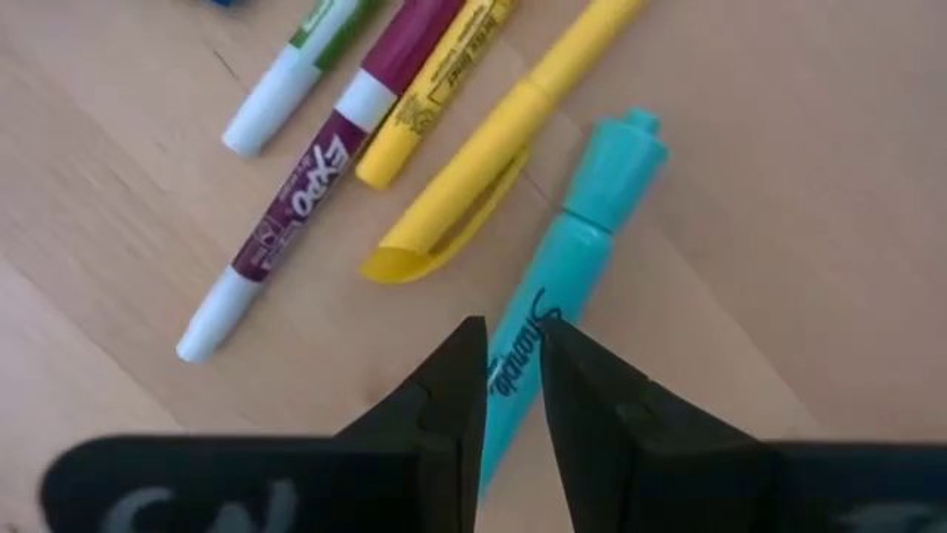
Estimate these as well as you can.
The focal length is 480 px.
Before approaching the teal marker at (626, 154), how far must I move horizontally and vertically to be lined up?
right 2.4 cm, then up 4.1 cm
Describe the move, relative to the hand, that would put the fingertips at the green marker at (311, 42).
left 5.0 cm, then up 6.6 cm, then forward 3.0 cm
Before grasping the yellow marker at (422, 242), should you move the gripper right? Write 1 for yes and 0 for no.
0
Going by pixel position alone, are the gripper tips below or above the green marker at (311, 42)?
below
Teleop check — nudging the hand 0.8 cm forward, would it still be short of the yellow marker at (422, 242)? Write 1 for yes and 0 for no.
1
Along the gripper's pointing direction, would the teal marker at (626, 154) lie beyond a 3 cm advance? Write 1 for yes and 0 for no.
0
